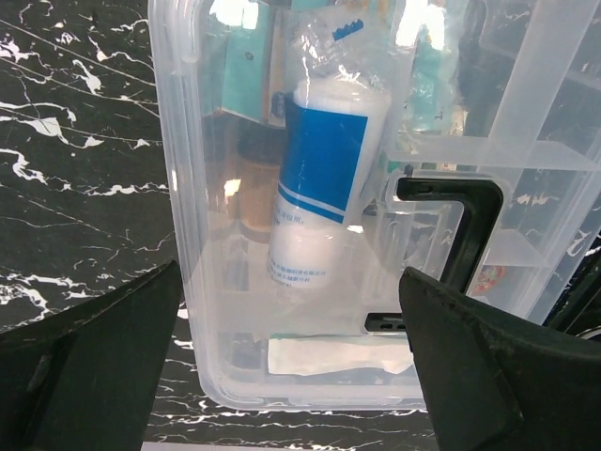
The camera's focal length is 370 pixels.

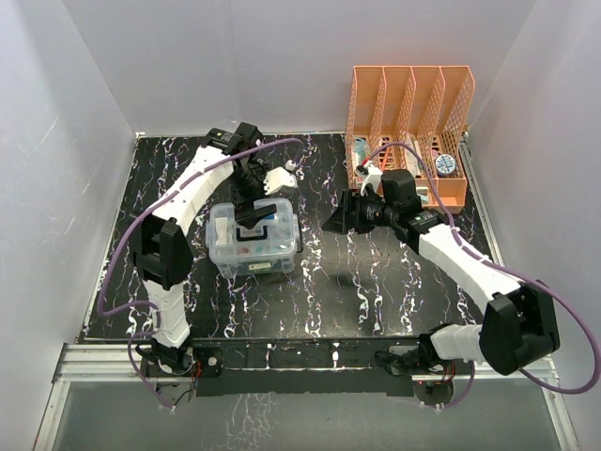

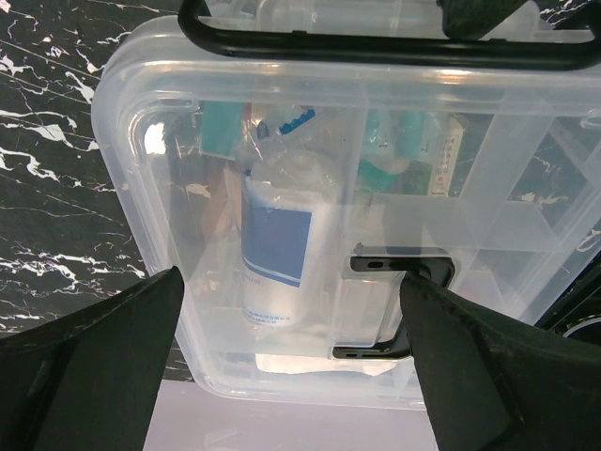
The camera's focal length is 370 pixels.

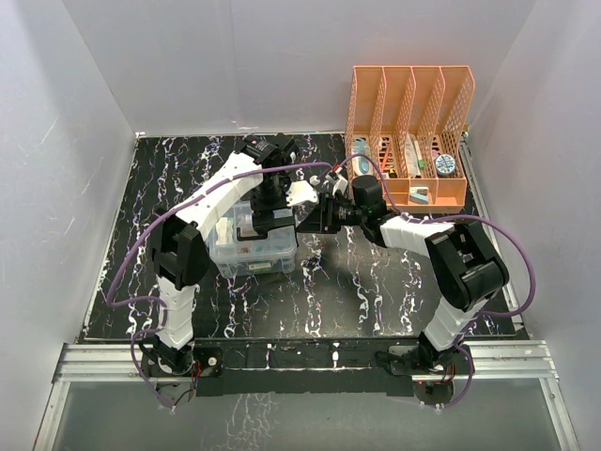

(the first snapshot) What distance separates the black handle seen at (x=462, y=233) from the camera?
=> 14.3 cm
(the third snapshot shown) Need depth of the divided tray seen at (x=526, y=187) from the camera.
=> 11.4 cm
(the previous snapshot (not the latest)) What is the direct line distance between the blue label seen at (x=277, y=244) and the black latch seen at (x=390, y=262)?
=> 4.2 cm
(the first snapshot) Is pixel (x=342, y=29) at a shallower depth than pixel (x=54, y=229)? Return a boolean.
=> true
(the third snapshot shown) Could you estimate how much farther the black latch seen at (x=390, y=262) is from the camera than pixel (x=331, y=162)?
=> 2.5 cm
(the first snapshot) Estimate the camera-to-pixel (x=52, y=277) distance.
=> 32.2 cm
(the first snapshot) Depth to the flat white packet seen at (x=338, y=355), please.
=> 20.0 cm
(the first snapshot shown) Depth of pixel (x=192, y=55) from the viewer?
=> 11.0 cm
